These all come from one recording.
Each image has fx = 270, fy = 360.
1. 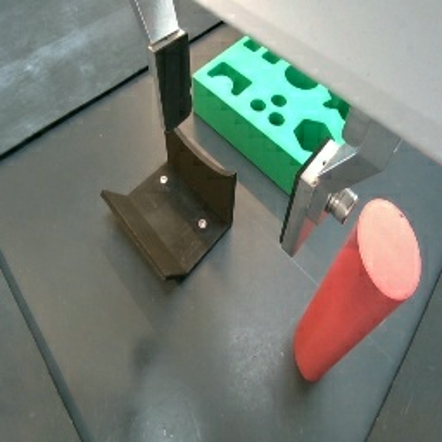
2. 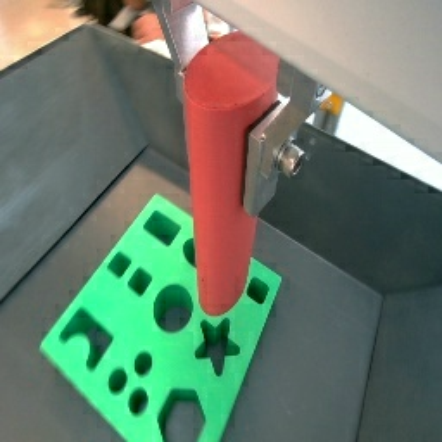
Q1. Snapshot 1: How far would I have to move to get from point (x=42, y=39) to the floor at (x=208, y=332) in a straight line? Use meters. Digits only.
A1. 0.412

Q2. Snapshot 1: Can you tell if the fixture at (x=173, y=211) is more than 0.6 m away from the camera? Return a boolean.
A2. False

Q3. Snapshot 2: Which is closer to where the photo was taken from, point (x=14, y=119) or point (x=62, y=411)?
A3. point (x=62, y=411)

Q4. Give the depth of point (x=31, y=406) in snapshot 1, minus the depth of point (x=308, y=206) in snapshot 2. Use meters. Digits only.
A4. -0.215

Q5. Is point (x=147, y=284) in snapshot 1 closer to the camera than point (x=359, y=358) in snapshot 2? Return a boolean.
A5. True

